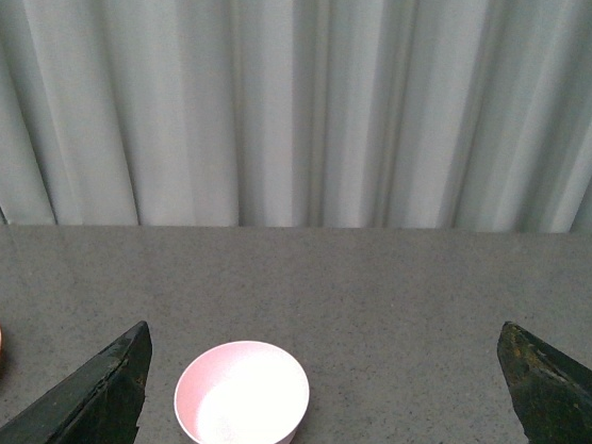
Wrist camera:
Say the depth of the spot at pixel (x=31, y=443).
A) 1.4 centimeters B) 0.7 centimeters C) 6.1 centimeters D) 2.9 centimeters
C
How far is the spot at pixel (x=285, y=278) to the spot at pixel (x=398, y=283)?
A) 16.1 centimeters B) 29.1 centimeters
A
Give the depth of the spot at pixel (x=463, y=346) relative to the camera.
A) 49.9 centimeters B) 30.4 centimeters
A
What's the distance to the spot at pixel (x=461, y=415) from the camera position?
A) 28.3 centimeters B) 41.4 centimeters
B
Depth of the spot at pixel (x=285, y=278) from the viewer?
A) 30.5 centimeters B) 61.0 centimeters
B
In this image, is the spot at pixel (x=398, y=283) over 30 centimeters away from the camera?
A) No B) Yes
B
